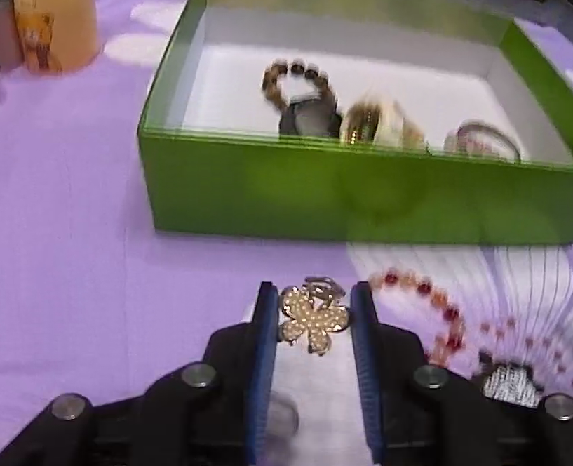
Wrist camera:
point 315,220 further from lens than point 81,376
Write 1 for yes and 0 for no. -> 1
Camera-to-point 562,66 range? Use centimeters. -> It's roughly 44.4 cm from the lens.
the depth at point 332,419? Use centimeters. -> Roughly 18.0 cm.
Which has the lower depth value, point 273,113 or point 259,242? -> Point 259,242 is closest.
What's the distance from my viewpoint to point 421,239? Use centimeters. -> 23.7 cm, roughly.
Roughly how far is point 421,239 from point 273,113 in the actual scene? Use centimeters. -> That's roughly 13.8 cm.
